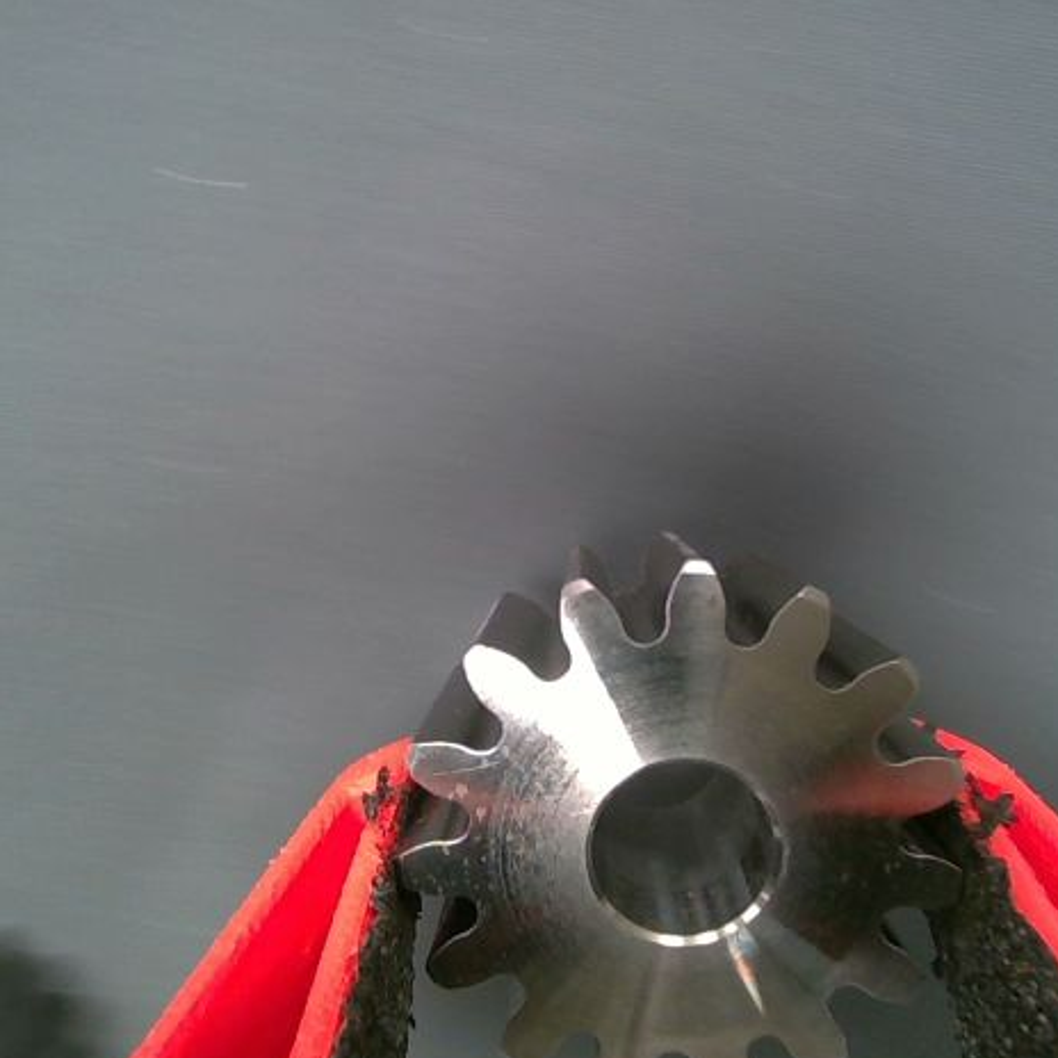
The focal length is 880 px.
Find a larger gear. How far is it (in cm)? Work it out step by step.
Location: (749, 858)
Edge pixels: (426, 728), (884, 911)
Size in pixels = √((884 − 426)² + (911 − 728)²) = 493 px
Real size ≈ 4.3 cm
Depth = focal length × real size / size in pixels = 880 × 4.3 / 493 = 7.7 cm
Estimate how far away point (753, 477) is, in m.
0.113
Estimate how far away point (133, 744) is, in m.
0.107
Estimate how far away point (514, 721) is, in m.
0.073
